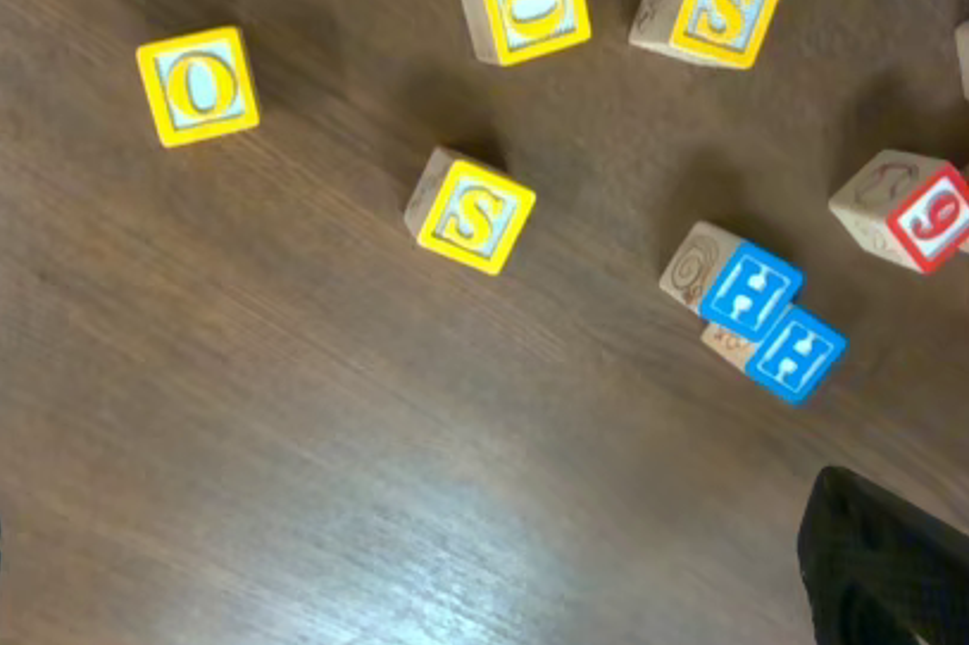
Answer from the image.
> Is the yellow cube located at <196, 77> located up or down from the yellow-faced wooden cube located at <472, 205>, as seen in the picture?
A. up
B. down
A. up
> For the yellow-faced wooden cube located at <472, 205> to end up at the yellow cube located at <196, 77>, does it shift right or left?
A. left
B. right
A. left
